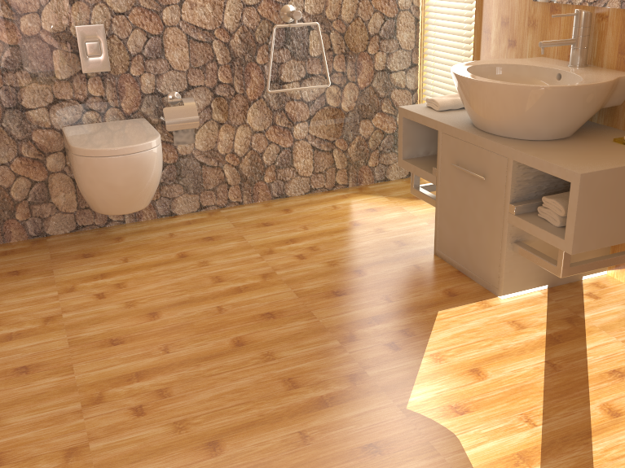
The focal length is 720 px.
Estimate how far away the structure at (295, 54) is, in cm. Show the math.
Edges: (288, 3), (288, 91)
Real size ≈ 41.9 cm
Size in the image = 91 - 3 = 88 px
Depth = focal length · real size / size in the image = 720 · 41.9 / 88 = 342.8 cm
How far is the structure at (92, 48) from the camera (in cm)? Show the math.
Edges: (89, 25), (96, 72)
Real size ≈ 21.0 cm
Size in the image = √((96 - 89)² + (72 - 25)²) = 48 px
Depth = focal length · real size / size in the image = 720 · 21.0 / 48 = 315.0 cm
